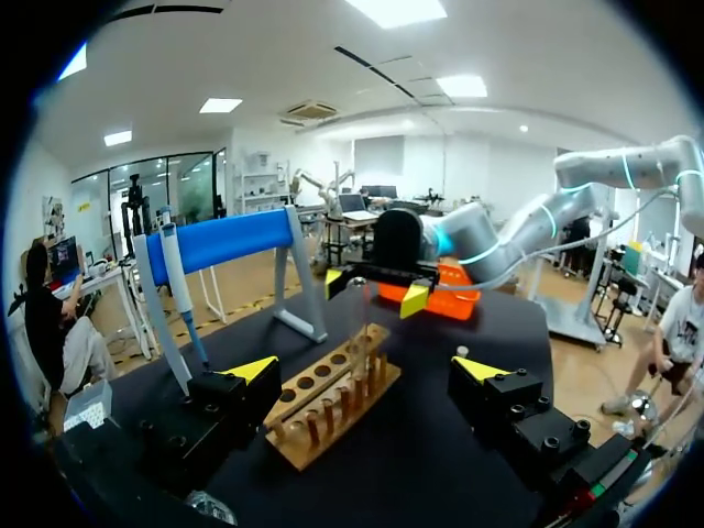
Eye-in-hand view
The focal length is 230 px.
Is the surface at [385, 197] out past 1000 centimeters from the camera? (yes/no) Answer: No
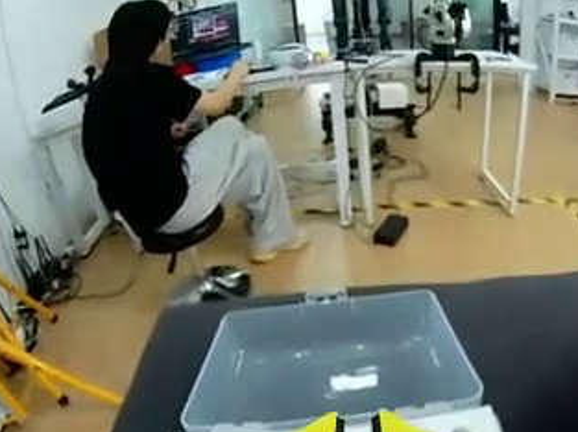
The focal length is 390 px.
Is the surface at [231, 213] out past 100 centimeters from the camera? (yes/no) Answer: Yes
